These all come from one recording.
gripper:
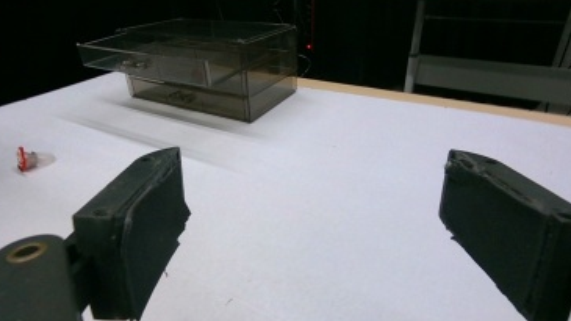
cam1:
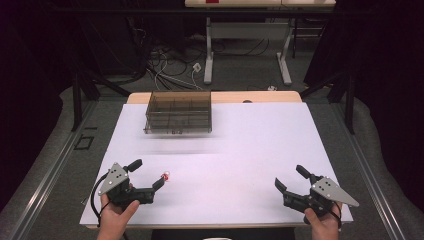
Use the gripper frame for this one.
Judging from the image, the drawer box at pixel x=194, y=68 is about 290 mm long.
